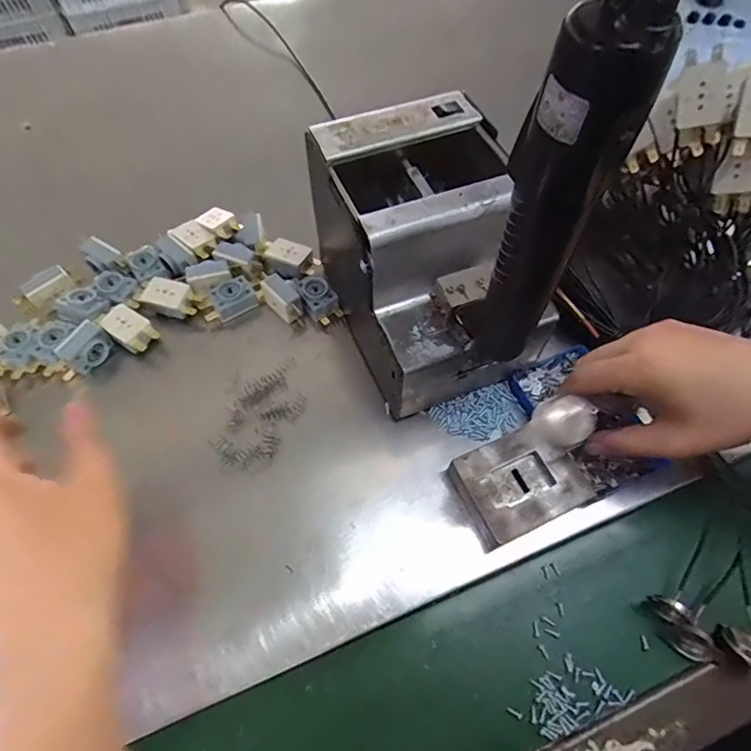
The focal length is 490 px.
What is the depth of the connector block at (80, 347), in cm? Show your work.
Edges: (103, 330), (69, 365)
True size ≈ 4.1 cm
Size in the image = √((103 - 69)² + (365 - 330)²) = 49 px
Depth = focal length · true size / size in the image = 490 · 4.1 / 49 = 41.0 cm
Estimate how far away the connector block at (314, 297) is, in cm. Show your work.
Edges: (297, 280), (327, 324)
True size ≈ 4.7 cm
Size in the image = √((327 - 297)² + (324 - 280)²) = 53 px
Depth = focal length · true size / size in the image = 490 · 4.7 / 53 = 43.5 cm
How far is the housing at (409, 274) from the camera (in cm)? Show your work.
Edges: (405, 102), (403, 418)
True size ≈ 24.1 cm
Size in the image = √((405 - 403)² + (418 - 102)²) = 316 px
Depth = focal length · true size / size in the image = 490 · 24.1 / 316 = 37.4 cm
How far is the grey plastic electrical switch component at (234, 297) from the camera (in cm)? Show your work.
Edges: (214, 308), (253, 288)
True size ≈ 4.0 cm
Size in the image = √((253 - 214)² + (308 - 288)²) = 44 px
Depth = focal length · true size / size in the image = 490 · 4.0 / 44 = 44.5 cm
